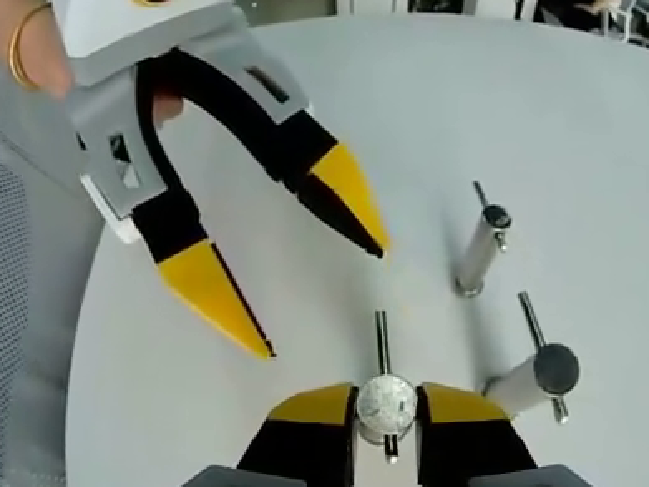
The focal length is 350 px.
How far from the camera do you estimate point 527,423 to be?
0.138 metres

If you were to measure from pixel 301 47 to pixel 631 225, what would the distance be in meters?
0.389

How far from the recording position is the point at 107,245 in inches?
9.14

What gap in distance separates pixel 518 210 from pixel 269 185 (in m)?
0.174

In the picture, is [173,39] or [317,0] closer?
[173,39]

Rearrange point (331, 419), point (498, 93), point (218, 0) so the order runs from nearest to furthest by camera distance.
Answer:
point (331, 419), point (218, 0), point (498, 93)

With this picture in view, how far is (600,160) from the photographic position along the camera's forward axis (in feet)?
0.751

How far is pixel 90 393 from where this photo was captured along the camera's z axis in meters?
0.169

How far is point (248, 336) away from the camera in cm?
11.3

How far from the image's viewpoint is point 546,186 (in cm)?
21.9

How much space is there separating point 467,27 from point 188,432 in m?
0.530

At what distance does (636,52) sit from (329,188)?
68.5 centimetres

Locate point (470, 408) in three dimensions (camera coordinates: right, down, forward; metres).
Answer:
(0.039, 0.047, 0.085)

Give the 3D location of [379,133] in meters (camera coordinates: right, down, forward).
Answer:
(0.042, -0.086, 0.265)

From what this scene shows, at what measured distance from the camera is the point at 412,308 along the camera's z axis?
0.183 m

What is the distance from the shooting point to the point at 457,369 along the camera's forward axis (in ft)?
0.527

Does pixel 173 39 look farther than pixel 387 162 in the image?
No

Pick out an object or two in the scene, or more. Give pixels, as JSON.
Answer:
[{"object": "thin cotter pin", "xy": [380, 331]}]
